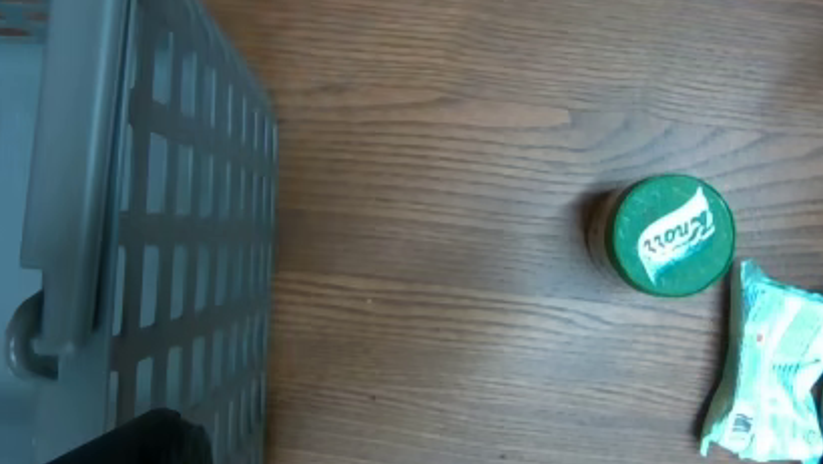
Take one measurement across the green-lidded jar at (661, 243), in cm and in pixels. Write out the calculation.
True size ~ 6.2 cm
Opposite edges: (661, 175), (661, 296)
Size in pixels = 296 - 175 = 121 px
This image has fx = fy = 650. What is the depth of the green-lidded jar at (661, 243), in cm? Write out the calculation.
Depth = focal length * true size / size in pixels = 650 * 6.2 / 121 = 33.3 cm
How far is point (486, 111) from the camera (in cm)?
42.6
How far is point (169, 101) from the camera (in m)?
0.211
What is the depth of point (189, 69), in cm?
23.0
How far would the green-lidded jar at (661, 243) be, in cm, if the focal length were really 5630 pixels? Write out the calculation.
Depth = focal length * true size / size in pixels = 5630 * 6.2 / 121 = 288.5 cm
